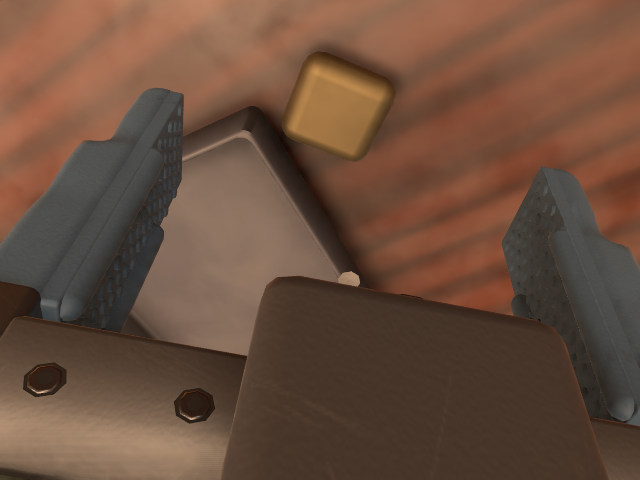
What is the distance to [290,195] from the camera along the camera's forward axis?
24.4 centimetres

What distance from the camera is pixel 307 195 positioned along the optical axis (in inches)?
10.30

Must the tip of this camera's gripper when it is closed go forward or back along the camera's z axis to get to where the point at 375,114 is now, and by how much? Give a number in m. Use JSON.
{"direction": "forward", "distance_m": 0.071}

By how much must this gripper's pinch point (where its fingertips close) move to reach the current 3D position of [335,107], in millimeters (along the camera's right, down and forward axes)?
(-3, -34, 70)

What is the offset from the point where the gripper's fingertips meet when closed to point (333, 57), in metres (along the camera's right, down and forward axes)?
(-0.004, -0.053, 0.064)

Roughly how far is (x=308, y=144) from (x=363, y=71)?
0.038 m

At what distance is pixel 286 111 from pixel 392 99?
0.143 ft

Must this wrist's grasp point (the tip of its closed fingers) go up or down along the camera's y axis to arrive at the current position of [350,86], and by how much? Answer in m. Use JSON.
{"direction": "up", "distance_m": 0.041}

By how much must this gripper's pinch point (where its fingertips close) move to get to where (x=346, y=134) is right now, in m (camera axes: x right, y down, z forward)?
(0.001, -0.025, 0.077)

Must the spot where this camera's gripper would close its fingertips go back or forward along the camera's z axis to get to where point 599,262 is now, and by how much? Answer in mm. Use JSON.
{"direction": "back", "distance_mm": 36}

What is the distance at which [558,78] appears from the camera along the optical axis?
0.227 metres

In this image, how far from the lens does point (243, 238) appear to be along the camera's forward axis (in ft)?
0.949

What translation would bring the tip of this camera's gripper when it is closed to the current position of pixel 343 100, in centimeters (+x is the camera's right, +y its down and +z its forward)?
(0.0, -3.7, 6.8)

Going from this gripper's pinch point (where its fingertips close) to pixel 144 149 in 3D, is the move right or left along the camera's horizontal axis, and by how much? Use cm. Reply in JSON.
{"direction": "left", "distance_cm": 4.8}

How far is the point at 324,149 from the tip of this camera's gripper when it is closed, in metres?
0.086

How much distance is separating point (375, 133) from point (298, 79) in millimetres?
38

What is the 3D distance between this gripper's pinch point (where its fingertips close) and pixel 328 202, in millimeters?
118

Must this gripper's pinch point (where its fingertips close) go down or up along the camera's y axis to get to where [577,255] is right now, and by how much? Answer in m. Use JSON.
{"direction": "down", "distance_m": 0.022}

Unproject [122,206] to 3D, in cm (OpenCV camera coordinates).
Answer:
(-3.8, -0.6, 10.9)

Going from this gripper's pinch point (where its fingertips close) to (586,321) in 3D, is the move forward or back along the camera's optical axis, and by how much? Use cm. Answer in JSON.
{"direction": "back", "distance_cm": 4.7}
